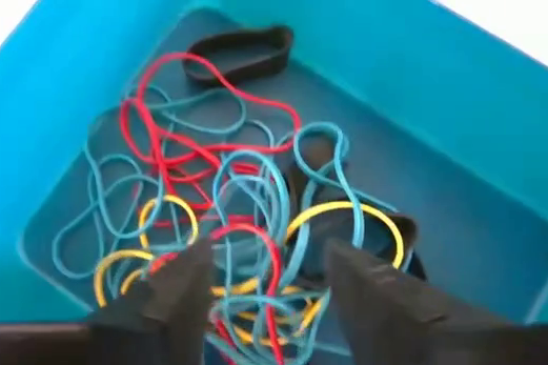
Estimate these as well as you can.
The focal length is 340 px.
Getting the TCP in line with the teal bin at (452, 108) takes 8.4 cm to the right and 3.9 cm up.
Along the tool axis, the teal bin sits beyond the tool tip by 5.7 cm.
